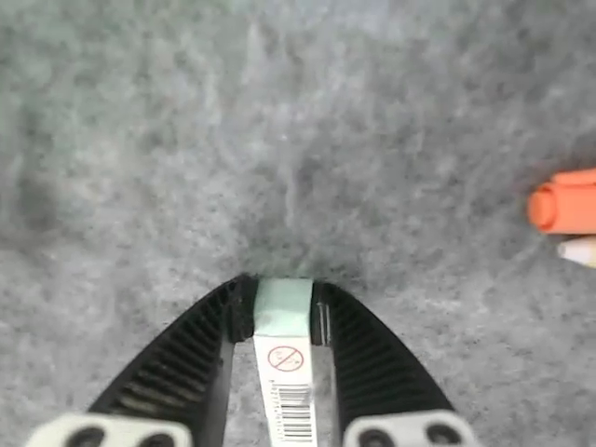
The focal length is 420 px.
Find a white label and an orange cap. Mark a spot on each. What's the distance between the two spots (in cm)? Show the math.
White label: pixel (286, 382), depth ≈ 12.3 cm
Orange cap: pixel (562, 204), depth ≈ 9.3 cm
Difference across the image ≈ 8.0 cm
Depth difference = 12.3 − 9.3 = 3.0 cm
Straight-line distance = √(difference across the image² + depth difference²) = √(8.0² + 3.0²) = 8.5 cm
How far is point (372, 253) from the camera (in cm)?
11.2
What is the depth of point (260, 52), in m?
0.09
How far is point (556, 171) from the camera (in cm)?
9.7
